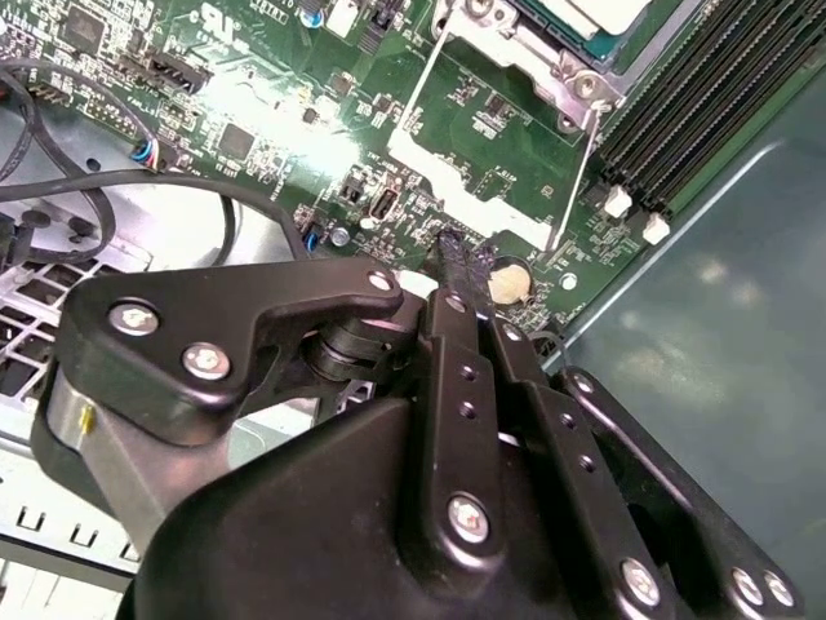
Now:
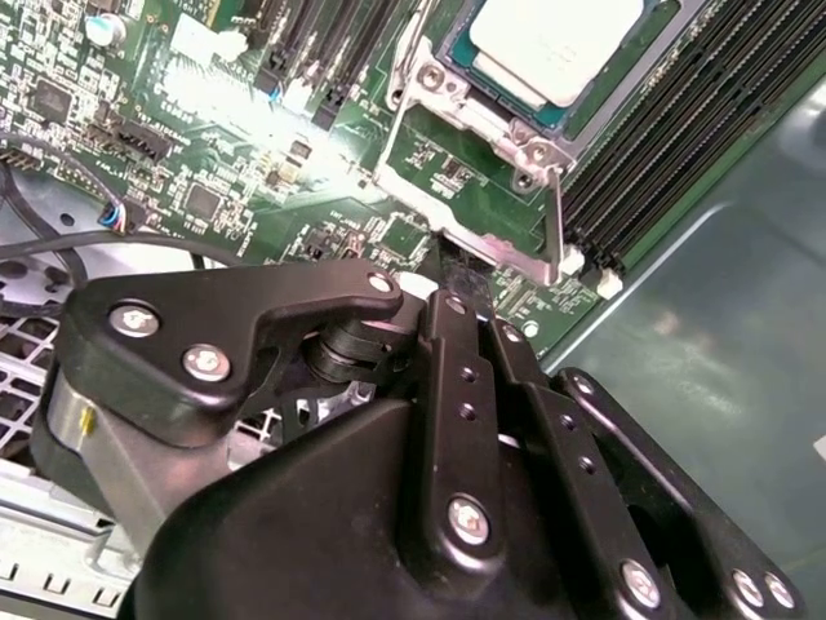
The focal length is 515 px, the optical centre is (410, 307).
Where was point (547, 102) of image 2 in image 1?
[600, 30]
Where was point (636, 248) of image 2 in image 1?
[685, 191]
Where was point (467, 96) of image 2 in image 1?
[517, 24]
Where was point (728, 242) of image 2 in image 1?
[785, 178]
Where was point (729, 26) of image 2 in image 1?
out of view
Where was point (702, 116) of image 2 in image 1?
[759, 47]
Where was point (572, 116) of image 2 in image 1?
[623, 47]
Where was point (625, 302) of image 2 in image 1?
[669, 251]
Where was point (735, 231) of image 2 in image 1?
[792, 167]
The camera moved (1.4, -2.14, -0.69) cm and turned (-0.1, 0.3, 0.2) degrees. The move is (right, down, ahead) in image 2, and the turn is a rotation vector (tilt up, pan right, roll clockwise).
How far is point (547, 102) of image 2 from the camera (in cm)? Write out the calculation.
In image 1: (600, 30)
Lens distortion: small
Corrected for the turn = (600, 30) rotated by (0.1, -0.3, -0.2) degrees = (596, 29)
Parallax in y = 29 - 102 = -73 px
Pixels from centre = 29 - 307 = -278 px
Depth = (focal length * move down - pixels from centre * move ahead) / parallax = (515 * (-2.14) - (-278) * (-0.69)) / (-73) = (-1102.1 - 191.82) / (-73) = -1293.92 / (-73) = 17.7 cm
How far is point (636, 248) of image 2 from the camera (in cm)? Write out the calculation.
In image 1: (685, 191)
Lens distortion: small
Corrected for the turn = (685, 191) rotated by (0.1, -0.3, -0.2) degrees = (681, 189)
Parallax in y = 189 - 248 = -59 px
Pixels from centre = 189 - 307 = -118 px
Depth = (focal length * move down - pixels from centre * move ahead) / parallax = (515 * (-2.14) - (-118) * (-0.69)) / (-59) = (-1102.1 - 81.42) / (-59) = -1183.52 / (-59) = 20.1 cm
